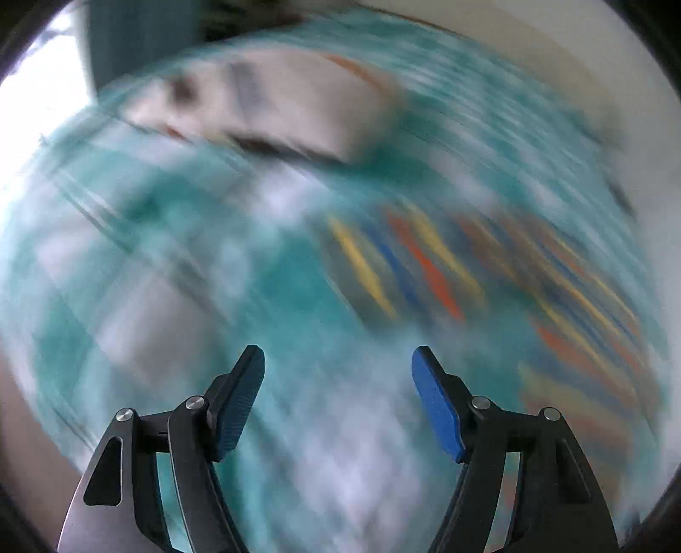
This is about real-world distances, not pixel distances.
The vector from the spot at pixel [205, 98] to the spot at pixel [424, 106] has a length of 446 millimetres.
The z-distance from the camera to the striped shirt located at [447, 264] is 239 millimetres.
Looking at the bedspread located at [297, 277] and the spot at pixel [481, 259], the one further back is the spot at pixel [481, 259].
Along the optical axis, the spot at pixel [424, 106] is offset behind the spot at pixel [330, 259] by 245 millimetres.
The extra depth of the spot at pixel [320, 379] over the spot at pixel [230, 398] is 91 millimetres.
